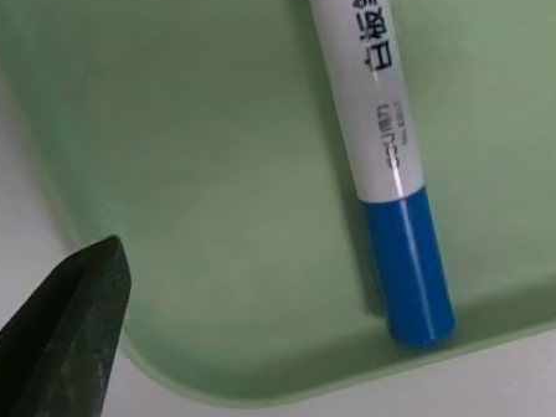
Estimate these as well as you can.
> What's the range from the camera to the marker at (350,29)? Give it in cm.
The marker at (350,29) has a depth from the camera of 16.4 centimetres.
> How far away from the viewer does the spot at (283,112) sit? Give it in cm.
The distance between the lens and the spot at (283,112) is 18.5 centimetres.
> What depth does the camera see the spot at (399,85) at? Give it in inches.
In camera coordinates, the spot at (399,85) has a depth of 6.7 inches.
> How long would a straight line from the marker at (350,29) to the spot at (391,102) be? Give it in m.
Measured point to point, the marker at (350,29) and the spot at (391,102) are 0.017 metres apart.
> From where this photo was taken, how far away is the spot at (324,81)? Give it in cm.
The range from the camera to the spot at (324,81) is 18.3 centimetres.
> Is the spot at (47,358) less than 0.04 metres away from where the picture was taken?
No.
